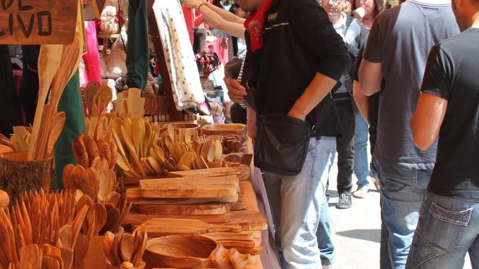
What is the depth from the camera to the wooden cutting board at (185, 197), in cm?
271.5
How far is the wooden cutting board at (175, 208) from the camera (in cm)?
270.9
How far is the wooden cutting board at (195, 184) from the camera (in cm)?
280.1
